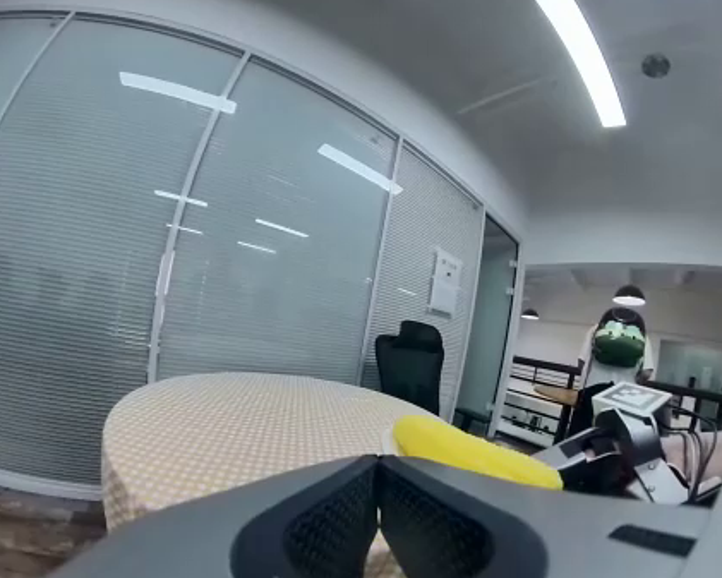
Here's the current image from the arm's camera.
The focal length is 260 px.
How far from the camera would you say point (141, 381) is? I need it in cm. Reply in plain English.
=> Approximately 87 cm.
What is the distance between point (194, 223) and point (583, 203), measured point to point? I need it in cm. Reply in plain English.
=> It comes to 347 cm.
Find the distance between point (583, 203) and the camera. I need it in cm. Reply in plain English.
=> Around 232 cm.
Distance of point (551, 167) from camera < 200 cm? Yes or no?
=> no
